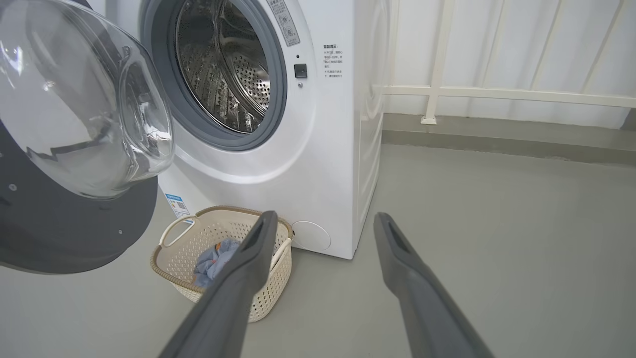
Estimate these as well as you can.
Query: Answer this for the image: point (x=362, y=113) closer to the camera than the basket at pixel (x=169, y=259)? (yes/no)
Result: Yes
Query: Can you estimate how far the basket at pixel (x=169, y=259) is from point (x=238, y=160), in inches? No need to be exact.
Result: That's roughly 10 in.
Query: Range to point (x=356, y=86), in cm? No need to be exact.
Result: That's 38 cm.
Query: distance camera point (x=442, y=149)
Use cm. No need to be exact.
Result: I'd estimate 104 cm.
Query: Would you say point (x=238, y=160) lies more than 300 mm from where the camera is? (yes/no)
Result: Yes
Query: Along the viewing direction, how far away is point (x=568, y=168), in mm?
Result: That's 836 mm.
